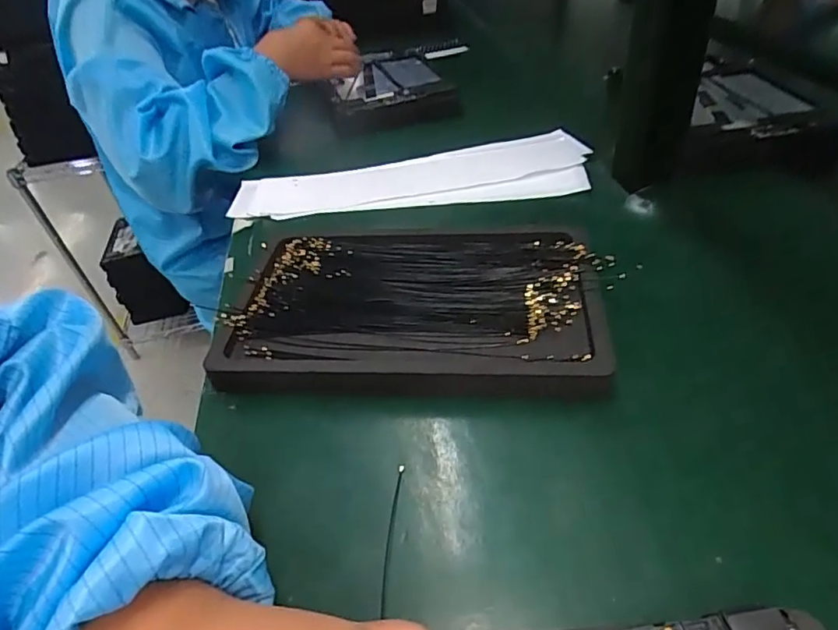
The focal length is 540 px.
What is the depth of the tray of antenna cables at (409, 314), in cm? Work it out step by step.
Edges: (216, 324), (608, 324)
Physical size ≈ 26.8 cm
Apparent size = 608 - 216 = 392 px
Distance = focal length · physical size / apparent size = 540 · 26.8 / 392 = 36.9 cm
